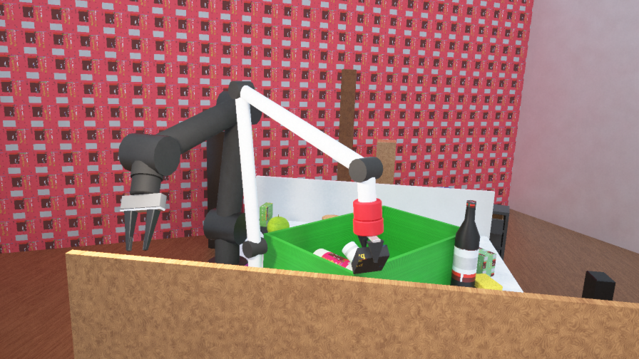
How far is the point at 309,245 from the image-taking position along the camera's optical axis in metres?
1.588

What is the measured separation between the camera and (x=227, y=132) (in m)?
1.502

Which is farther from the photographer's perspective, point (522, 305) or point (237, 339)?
point (237, 339)

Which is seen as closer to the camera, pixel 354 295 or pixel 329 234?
pixel 354 295

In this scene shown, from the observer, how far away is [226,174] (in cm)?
149.6

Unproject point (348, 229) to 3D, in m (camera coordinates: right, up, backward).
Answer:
(0.110, -0.191, -1.712)

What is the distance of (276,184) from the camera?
214.2 cm

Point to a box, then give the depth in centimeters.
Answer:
(265, 214), 170.7 centimeters

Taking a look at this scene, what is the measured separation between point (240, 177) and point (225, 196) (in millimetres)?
84

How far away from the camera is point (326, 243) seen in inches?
64.72

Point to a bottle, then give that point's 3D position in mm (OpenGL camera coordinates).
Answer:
(466, 250), at (466, -225, -1434)

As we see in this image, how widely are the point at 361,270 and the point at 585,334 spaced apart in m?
0.455

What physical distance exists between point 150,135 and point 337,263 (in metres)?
0.690

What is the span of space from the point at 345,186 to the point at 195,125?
0.931m

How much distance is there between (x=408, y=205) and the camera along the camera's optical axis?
6.785 feet

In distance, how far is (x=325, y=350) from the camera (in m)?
0.830

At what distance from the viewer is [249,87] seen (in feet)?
4.217

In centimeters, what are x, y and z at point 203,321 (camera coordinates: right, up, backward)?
(-22.0, -27.0, -85.6)

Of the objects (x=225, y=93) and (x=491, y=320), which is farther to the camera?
(x=225, y=93)
